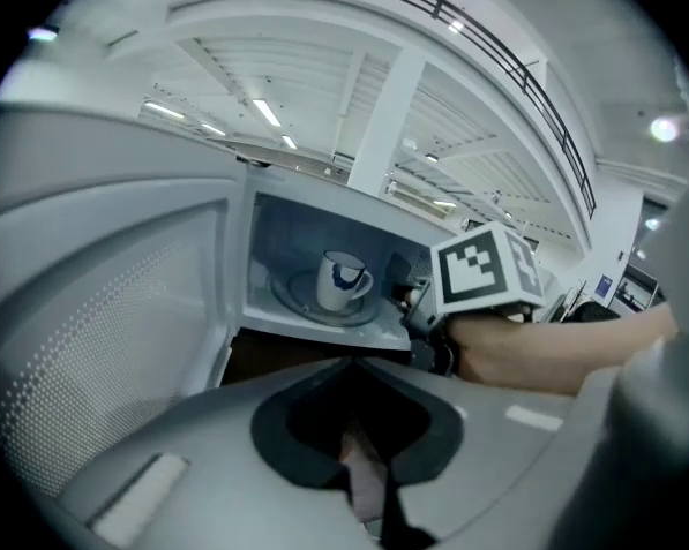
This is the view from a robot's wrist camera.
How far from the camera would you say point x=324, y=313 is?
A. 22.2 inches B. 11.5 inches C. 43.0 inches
B
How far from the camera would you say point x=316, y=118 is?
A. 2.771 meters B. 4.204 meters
A
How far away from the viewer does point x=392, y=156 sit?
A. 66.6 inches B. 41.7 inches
B
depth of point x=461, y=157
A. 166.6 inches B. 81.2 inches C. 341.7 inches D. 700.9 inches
B
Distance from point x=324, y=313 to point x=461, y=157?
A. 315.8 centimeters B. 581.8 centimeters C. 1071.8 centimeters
A
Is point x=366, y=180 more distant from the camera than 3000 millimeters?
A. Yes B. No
B
